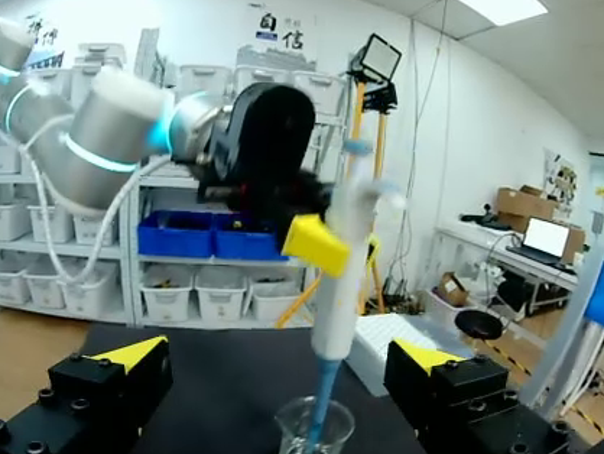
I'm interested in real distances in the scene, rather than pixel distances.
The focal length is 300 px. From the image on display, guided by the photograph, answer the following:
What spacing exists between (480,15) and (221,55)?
86.42 inches

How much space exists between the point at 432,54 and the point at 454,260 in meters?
1.97

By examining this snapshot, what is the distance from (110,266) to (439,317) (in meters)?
2.39

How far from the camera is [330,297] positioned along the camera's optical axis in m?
0.19

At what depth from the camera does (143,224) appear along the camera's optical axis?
5.275 feet

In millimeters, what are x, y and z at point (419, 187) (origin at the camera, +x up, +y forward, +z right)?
(353, 2537, 1040)

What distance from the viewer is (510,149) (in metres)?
2.79

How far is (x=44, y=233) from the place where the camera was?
1.35 meters

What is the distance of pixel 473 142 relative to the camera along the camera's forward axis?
8.609ft

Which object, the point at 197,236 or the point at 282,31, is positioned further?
the point at 282,31

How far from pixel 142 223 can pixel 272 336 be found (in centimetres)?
143.5

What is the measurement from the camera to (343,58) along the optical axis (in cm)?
212.9

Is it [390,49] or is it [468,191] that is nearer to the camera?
[390,49]

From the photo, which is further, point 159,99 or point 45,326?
point 45,326

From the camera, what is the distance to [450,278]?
213.1 centimetres

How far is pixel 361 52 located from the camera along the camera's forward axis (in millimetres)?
1383

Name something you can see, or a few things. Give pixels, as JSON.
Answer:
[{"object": "beaker", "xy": [320, 447]}]

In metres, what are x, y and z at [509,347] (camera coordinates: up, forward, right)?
(-0.901, 1.814, 1.618)
